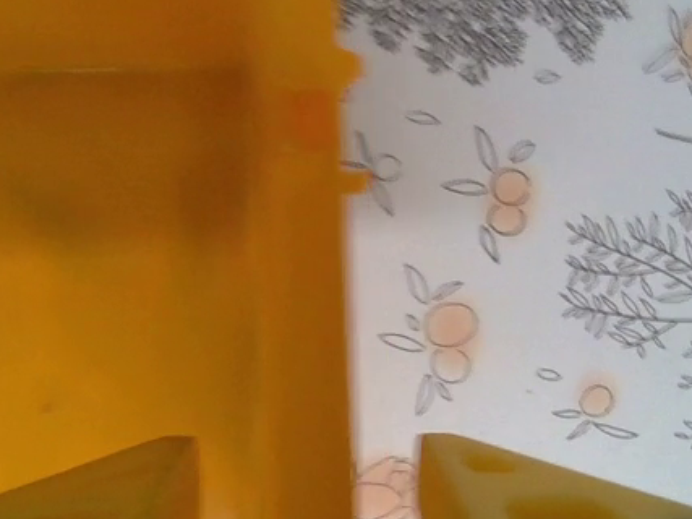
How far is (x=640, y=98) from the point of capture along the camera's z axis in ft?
0.525

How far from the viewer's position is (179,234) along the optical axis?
146mm

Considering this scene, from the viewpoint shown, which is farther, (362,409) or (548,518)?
(362,409)

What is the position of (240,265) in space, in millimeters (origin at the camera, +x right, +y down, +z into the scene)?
(-25, 1, 148)

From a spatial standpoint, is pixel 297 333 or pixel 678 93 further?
pixel 678 93

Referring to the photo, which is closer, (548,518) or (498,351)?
(548,518)

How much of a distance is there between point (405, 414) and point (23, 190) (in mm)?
105

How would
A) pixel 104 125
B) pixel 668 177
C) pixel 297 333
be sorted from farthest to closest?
pixel 668 177, pixel 104 125, pixel 297 333

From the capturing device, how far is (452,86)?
0.506ft

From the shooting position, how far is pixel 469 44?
0.506ft

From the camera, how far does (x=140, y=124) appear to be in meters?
0.142

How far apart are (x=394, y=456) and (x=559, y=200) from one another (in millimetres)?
75

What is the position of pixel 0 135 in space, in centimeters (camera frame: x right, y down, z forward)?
(-7.9, -2.8, 13.8)

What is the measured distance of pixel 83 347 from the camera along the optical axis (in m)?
0.144

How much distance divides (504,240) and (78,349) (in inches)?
4.16

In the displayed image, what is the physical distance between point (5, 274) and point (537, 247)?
5.02 inches

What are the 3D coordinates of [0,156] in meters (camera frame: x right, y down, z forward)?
(-0.080, -0.024, 0.138)

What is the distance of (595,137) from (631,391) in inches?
2.52

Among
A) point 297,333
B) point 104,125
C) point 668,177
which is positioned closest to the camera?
point 297,333

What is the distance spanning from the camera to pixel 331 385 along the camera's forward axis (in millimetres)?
71

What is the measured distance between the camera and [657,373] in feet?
0.540

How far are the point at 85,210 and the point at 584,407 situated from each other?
13.1 cm

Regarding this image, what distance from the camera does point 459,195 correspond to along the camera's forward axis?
0.156m
